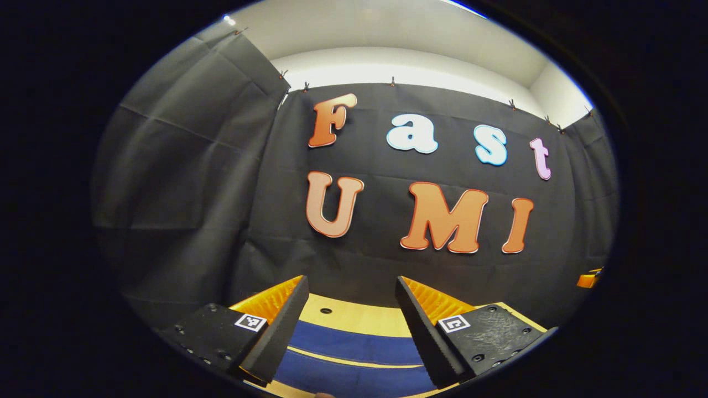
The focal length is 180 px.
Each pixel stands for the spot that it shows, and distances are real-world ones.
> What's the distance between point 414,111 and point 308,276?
114.5 cm.
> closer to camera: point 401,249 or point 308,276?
Point 401,249.
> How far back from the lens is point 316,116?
88.4 cm.
